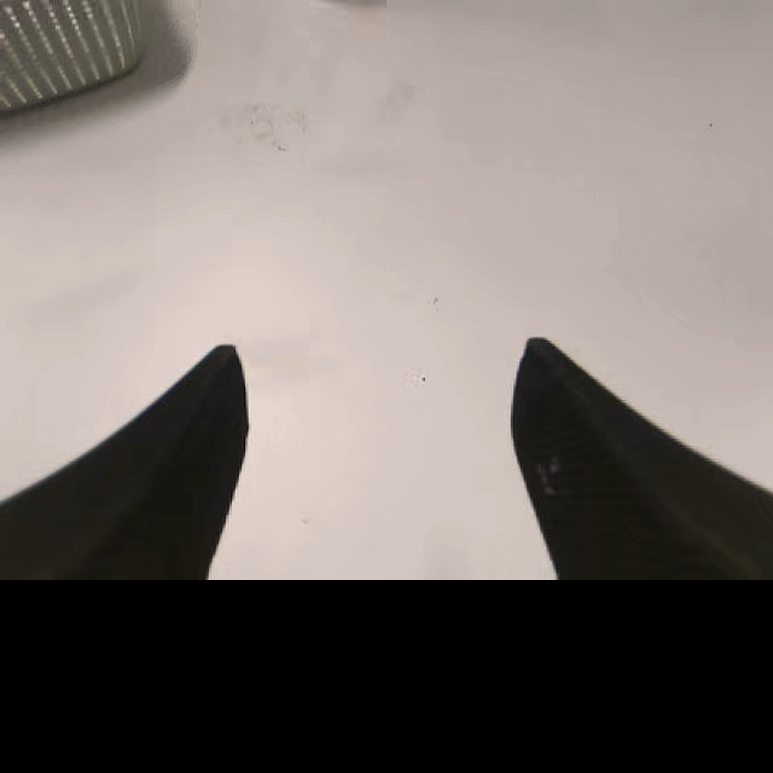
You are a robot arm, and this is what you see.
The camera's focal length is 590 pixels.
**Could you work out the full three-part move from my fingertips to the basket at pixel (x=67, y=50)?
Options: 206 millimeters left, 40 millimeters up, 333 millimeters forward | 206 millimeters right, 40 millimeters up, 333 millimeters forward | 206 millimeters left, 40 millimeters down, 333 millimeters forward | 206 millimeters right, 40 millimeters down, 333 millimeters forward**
206 millimeters left, 40 millimeters up, 333 millimeters forward

